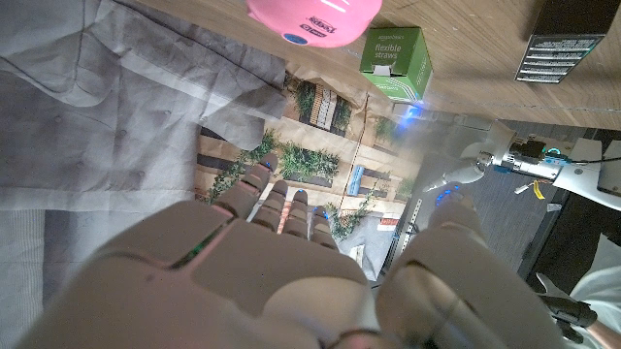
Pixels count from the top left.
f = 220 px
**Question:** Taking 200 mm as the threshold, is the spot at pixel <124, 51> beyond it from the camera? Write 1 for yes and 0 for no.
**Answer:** 1

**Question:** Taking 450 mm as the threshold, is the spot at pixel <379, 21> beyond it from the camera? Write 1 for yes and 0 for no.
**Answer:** 0

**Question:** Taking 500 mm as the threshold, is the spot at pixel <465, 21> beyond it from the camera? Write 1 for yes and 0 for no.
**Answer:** 0

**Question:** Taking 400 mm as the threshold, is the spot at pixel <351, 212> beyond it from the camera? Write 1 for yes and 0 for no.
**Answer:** 1

